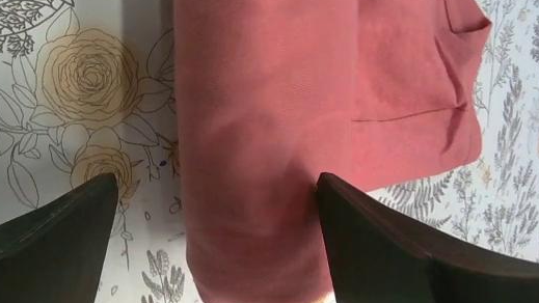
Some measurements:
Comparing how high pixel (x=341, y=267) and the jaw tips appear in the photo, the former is lower.
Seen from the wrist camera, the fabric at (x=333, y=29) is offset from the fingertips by 4 centimeters to the right.
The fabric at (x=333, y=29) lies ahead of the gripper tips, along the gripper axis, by 4 centimeters.
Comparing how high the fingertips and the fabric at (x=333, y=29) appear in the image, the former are lower.
